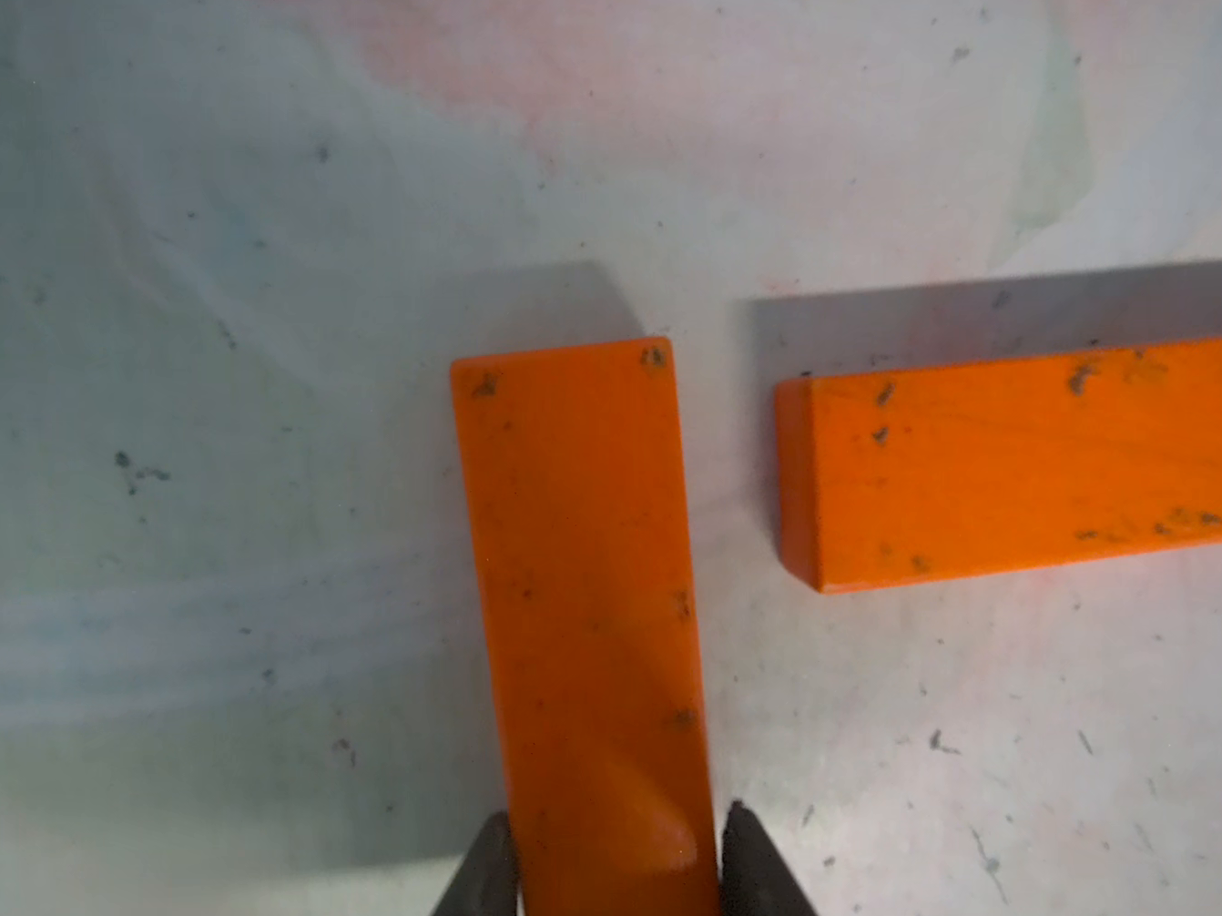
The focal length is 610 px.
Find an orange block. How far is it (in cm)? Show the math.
Pixel: (1017, 463)
Opposite edges: (1073, 354), (1093, 557)
Size in the image = sqrt((1093 - 1073)^2 + (557 - 354)^2) = 204 px
Real size ≈ 2.7 cm
Distance = focal length * real size / size in the image = 610 * 2.7 / 204 = 8.1 cm
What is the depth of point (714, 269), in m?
0.090
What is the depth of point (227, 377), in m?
0.086
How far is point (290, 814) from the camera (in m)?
0.095
